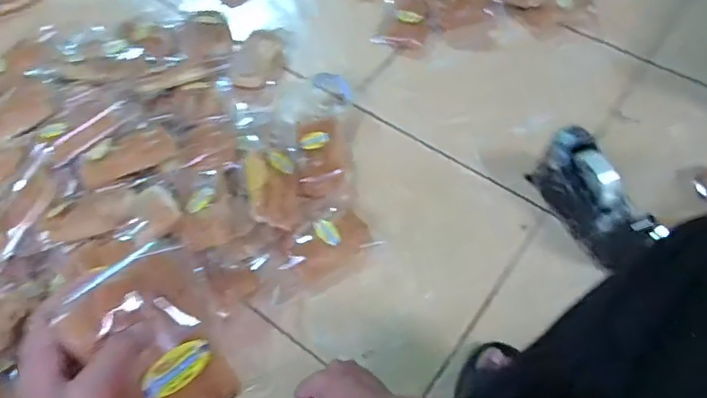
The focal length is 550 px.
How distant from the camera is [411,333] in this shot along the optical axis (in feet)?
2.58

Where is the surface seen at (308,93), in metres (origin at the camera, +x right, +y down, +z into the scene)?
(-0.083, -0.193, 1.002)

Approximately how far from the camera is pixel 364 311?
80.5 centimetres

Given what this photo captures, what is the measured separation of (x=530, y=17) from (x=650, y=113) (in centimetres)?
31.6

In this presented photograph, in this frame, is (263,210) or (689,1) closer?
(263,210)

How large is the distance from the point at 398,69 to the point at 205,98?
0.37 meters

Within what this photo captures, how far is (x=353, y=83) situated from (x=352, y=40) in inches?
3.37

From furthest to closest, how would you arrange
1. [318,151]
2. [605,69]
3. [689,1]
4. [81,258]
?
[689,1], [605,69], [318,151], [81,258]

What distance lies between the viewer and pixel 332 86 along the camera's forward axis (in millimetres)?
1021

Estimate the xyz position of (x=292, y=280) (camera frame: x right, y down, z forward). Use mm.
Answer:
(-92, 123, 829)

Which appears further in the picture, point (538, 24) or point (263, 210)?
point (538, 24)

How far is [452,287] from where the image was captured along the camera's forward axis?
31.82 inches

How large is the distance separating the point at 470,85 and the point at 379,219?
1.091ft

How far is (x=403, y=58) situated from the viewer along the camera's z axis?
1.06 metres

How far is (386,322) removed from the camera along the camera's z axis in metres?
0.80

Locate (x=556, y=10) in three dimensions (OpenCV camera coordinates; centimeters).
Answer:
(39.9, -37.0, 107.5)

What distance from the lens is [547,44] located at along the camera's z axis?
3.555ft

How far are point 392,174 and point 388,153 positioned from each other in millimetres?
48

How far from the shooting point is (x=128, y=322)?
14.64 inches

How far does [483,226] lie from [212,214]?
41.5cm

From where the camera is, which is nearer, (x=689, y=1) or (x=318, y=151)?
(x=318, y=151)

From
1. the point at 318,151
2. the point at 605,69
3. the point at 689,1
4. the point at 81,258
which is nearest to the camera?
the point at 81,258

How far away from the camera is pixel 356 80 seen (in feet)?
3.67
